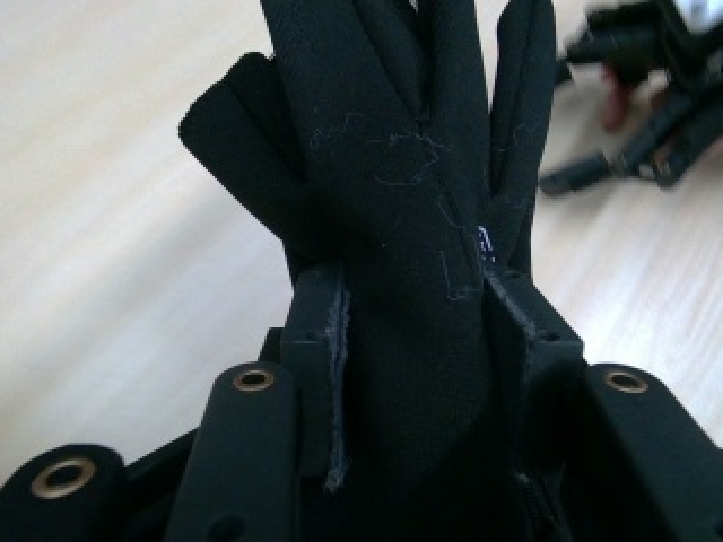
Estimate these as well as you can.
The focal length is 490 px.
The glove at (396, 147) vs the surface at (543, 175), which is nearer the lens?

the glove at (396, 147)

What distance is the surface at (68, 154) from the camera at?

0.293 meters

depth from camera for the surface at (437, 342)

0.090 meters

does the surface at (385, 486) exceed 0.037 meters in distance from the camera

yes

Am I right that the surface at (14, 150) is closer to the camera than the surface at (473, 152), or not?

no

